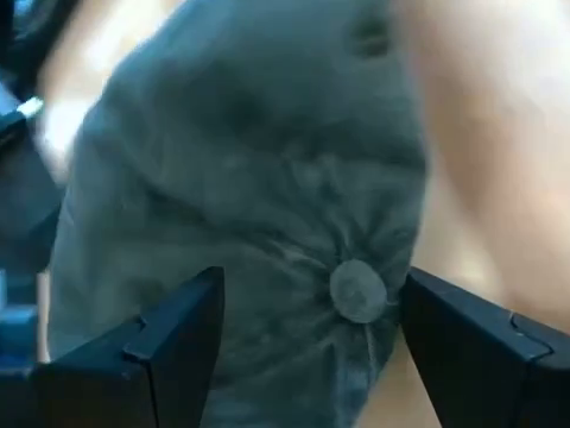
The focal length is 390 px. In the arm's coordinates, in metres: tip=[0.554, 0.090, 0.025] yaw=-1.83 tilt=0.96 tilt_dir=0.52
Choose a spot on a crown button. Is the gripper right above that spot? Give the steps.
Crown button: pixel (356, 289)
Going straight down, the gripper lands at: (325, 282)
Offset right in the picture ≈ 0.008 m
Offset up in the picture ≈ -0.002 m
Picture right, in the arm's axes = (cos(yaw), sin(yaw)) = (cos(-1.83), sin(-1.83)) = (-0.256, -0.967)
Picture up, in the arm's axes = (-sin(yaw), cos(yaw)) = (0.967, -0.256)
Move = offset right * picture right + offset up * picture up = 0.008 * (-0.256, -0.967) + (-0.002) * (0.967, -0.256) = (-0.004, -0.007) m
Target = tip + move = (0.554, 0.090) + (-0.004, -0.007) = (0.550, 0.083) m
Length of the move = sqrt((-0.004)^2 + (-0.007)^2) = 0.008 m
Lined up (within 0.02 m)? 0.008 < 0.02, so yes
